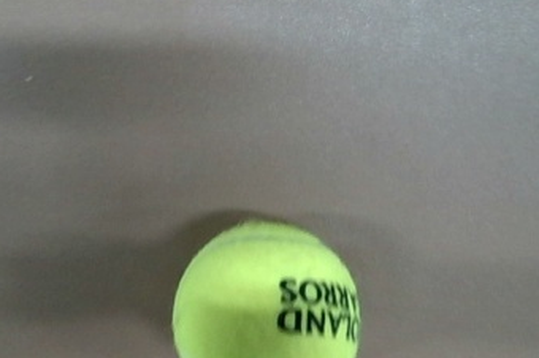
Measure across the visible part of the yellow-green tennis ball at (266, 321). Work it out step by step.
True span ~ 6.2 cm
Edges: (173, 321), (359, 321)
Span in pixels = 359 - 173 = 186 px
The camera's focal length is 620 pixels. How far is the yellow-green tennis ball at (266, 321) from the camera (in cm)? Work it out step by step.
Distance = focal length * true span / span in pixels = 620 * 6.2 / 186 = 20.7 cm
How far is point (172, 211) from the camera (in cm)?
24.5
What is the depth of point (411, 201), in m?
0.240
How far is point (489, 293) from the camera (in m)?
0.245
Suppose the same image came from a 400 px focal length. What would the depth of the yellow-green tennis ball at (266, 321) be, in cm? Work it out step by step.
Distance = focal length * true span / span in pixels = 400 * 6.2 / 186 = 13.3 cm
